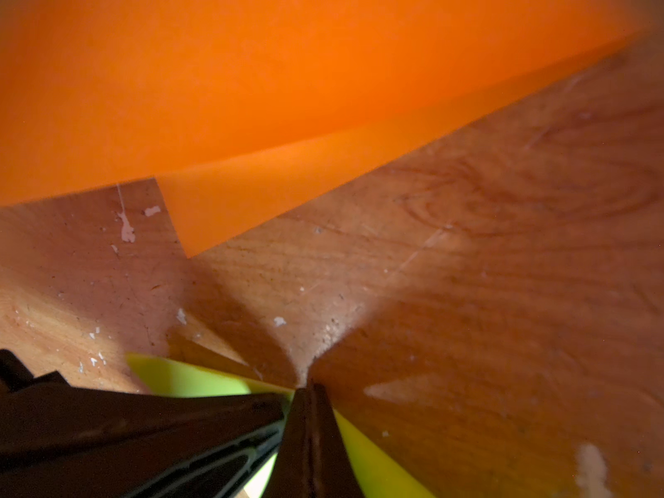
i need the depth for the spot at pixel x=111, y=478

6.5 centimeters

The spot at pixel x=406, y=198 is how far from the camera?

7.5 centimeters

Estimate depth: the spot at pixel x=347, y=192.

8.0 centimeters

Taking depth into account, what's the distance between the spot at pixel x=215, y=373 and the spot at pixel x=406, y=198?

10.1 centimeters

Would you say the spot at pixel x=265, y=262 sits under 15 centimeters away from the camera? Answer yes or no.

Yes

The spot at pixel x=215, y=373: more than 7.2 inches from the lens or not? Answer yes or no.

No

